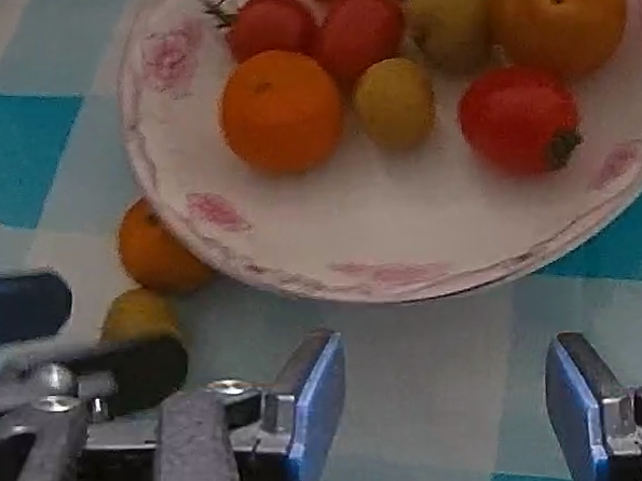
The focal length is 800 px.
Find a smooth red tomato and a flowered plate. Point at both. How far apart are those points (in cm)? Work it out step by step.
Smooth red tomato: at (517, 113), depth ≈ 21.6 cm
Flowered plate: at (372, 225), depth ≈ 23.3 cm
Difference in the image plane ≈ 5.1 cm
Depth difference = 23.3 - 21.6 = 1.7 cm
Distance = √(difference in the image plane² + depth difference²) = √(5.1² + 1.7²) = 5.4 cm
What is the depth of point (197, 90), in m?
0.258
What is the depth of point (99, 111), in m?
0.281
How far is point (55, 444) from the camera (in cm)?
7.7
